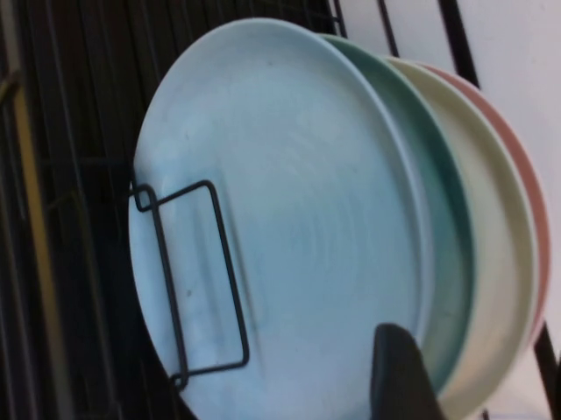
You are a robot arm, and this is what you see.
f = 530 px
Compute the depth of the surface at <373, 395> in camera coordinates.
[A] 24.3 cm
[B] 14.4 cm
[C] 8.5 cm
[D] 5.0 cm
[C]

